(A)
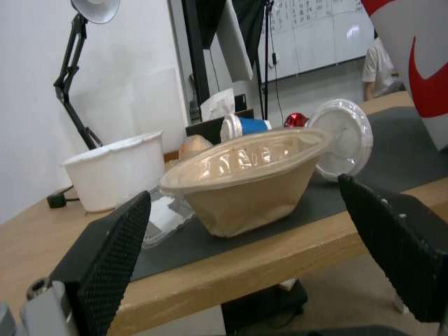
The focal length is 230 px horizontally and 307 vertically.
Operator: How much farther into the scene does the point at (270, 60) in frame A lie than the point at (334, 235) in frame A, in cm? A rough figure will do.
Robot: approx. 233cm
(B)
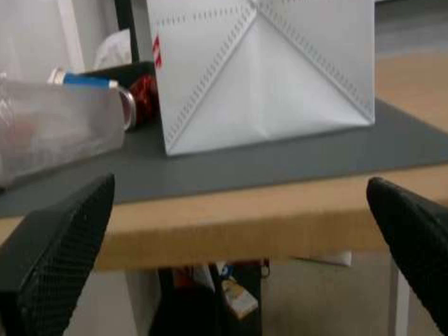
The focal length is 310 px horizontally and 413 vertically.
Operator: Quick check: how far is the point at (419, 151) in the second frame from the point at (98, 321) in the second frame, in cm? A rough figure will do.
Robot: approx. 110cm
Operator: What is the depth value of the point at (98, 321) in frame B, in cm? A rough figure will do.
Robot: approx. 105cm
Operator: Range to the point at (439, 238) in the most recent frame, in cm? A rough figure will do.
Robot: approx. 8cm
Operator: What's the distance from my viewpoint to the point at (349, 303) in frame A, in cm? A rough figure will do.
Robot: approx. 111cm
